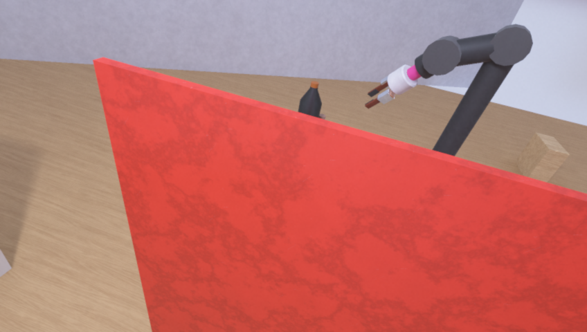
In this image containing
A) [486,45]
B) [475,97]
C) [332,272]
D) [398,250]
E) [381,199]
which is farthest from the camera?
[475,97]

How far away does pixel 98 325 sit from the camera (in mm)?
1329

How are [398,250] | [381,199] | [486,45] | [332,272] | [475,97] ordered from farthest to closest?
[475,97] > [486,45] > [332,272] > [398,250] > [381,199]

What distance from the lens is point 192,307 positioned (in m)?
0.784

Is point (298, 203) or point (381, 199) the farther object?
point (298, 203)

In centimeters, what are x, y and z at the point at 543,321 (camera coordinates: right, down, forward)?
(38.7, 24.1, 47.0)

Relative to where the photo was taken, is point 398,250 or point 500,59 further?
point 500,59

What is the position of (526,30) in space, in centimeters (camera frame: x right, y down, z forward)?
(57.7, -33.5, 75.3)

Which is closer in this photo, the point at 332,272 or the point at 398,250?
the point at 398,250

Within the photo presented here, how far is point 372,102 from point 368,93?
64 millimetres

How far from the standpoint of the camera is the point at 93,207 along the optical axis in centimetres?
185.2

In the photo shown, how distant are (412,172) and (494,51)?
629mm

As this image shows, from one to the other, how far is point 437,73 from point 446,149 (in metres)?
0.266

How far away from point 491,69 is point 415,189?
640mm

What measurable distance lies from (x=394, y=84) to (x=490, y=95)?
268 millimetres

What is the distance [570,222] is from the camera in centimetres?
37.7

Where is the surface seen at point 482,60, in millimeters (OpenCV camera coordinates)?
(517, -288, 831)

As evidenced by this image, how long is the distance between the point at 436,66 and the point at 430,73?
2.4 cm

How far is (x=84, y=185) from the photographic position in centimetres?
199.4

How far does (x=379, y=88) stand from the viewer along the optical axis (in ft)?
3.513

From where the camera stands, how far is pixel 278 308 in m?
0.668

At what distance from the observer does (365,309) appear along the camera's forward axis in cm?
58.2

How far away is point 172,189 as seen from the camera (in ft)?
1.859
